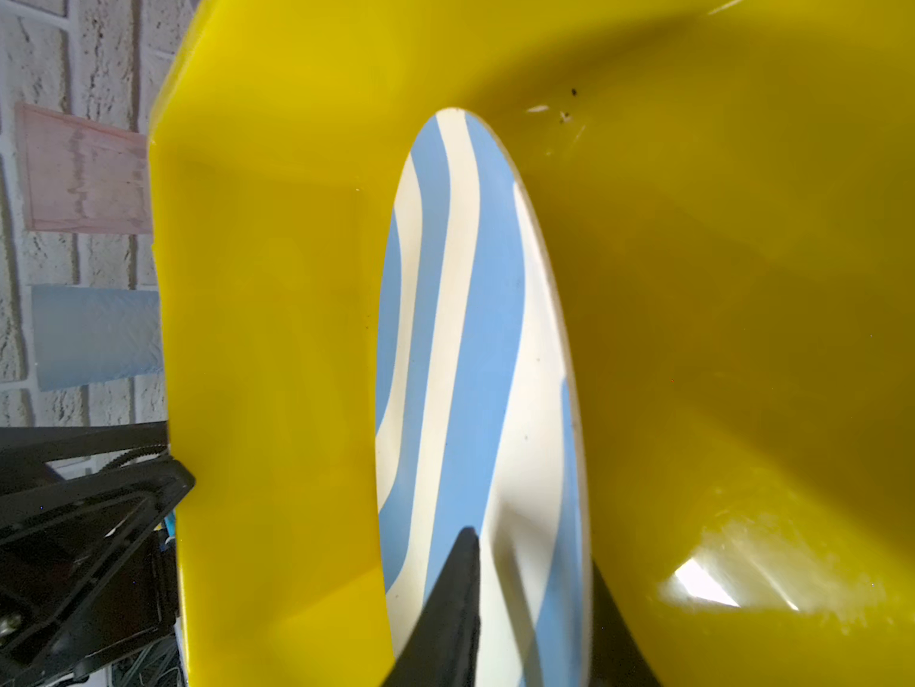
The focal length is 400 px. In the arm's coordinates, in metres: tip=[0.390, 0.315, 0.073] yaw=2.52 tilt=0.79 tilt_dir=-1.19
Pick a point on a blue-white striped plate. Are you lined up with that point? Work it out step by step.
Blue-white striped plate: at (464, 342)
Where the gripper would land if it went straight down: (512, 549)
Gap right in the picture ≈ -0.028 m
Gap up in the picture ≈ 0.043 m
Picture right, in the arm's axes = (cos(yaw), sin(yaw)) = (cos(2.52), sin(2.52)) = (-0.813, 0.582)
Picture up, in the arm's axes = (-sin(yaw), cos(yaw)) = (-0.582, -0.813)
Move = gap right × picture right + gap up × picture up = -0.028 × (-0.813, 0.582) + 0.043 × (-0.582, -0.813) = (-0.002, -0.051) m
Target = tip + move = (0.390, 0.315) + (-0.002, -0.051) = (0.388, 0.264) m
Length of the move = √((-0.002)² + (-0.051)²) = 0.051 m
Lined up (within 0.02 m)? 0.051 ≥ 0.02, so no
